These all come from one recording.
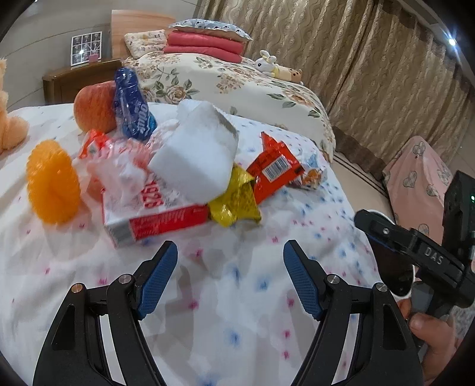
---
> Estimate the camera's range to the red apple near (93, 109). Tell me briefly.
It's about 17.0 cm away.
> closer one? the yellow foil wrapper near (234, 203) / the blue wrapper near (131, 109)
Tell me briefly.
The yellow foil wrapper, it seems.
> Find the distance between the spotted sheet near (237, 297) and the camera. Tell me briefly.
Around 12.3 cm.
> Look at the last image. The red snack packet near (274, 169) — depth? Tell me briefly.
Estimated at 17.9 cm.
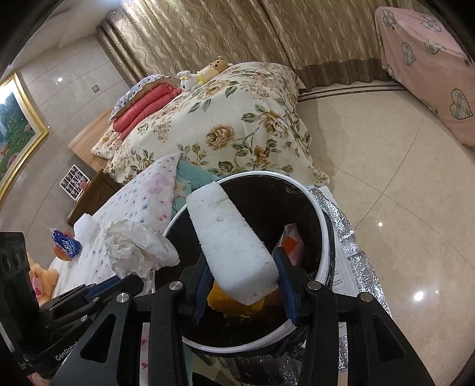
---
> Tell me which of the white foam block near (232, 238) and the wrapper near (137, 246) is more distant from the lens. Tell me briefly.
The more distant is the wrapper.
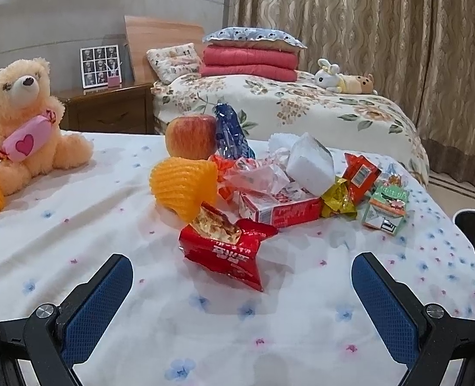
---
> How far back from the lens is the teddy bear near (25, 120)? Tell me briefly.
Its depth is about 29.8 cm.
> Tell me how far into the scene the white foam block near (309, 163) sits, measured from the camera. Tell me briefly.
It's roughly 25.8 cm from the lens.
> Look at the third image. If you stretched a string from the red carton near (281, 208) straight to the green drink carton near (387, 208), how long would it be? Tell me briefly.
About 12.3 cm, straight-line.
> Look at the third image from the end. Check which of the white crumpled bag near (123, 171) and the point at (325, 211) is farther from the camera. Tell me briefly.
the point at (325, 211)
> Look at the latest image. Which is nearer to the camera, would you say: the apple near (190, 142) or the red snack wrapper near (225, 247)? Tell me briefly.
It looks like the red snack wrapper is nearer.
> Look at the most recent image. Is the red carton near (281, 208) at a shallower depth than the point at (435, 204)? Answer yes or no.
Yes.
